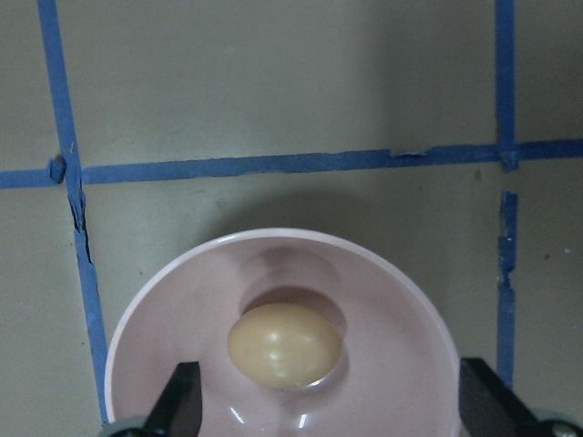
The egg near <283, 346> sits 47 mm from the gripper's fingertips.
